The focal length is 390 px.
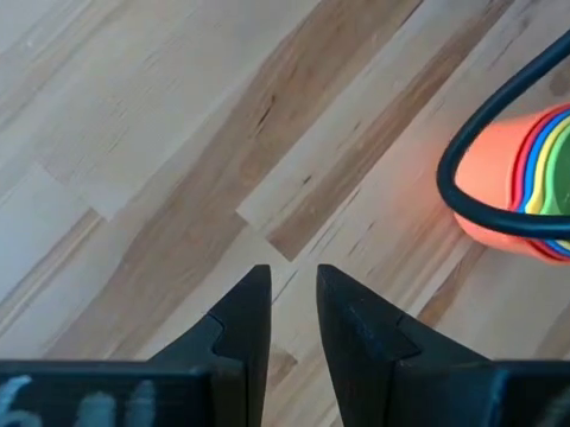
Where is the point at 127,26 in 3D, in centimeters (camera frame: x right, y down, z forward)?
(-7.9, -9.3, 18.7)

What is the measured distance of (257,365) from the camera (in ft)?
0.21

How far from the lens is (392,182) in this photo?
0.24 meters

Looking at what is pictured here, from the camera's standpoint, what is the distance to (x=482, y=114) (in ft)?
0.81

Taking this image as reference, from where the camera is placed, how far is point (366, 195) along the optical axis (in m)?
0.23

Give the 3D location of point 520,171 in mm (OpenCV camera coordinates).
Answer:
(115, -21, 194)

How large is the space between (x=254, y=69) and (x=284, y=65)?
0.67 inches

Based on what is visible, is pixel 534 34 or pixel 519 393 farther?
pixel 534 34

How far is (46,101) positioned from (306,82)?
0.13m

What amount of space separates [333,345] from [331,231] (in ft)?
0.46

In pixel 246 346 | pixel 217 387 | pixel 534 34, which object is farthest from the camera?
pixel 534 34

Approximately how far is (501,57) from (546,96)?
0.04m

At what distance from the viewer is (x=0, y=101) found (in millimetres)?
172

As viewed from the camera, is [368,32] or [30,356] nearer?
[30,356]

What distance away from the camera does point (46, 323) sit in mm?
183

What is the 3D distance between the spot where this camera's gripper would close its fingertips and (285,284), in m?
0.11

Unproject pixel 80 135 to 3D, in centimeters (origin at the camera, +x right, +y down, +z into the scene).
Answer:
(-10.1, -3.8, 18.3)

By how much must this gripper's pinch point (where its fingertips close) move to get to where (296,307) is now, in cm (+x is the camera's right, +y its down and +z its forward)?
(0.3, 3.4, 11.3)

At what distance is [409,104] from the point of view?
0.781 feet

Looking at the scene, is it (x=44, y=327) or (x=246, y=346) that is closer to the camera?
(x=246, y=346)

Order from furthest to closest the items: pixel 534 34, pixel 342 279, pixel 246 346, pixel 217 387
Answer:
pixel 534 34 > pixel 342 279 > pixel 246 346 > pixel 217 387

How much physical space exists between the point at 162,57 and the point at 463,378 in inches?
7.75

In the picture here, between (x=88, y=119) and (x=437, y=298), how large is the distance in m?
0.23

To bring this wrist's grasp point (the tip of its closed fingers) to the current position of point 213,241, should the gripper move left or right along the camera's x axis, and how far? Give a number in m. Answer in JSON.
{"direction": "left", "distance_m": 0.043}

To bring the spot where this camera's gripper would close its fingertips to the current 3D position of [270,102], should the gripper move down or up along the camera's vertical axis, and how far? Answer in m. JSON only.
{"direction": "up", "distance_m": 0.081}

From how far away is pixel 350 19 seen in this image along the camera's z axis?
0.22 m

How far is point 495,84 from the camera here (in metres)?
0.26
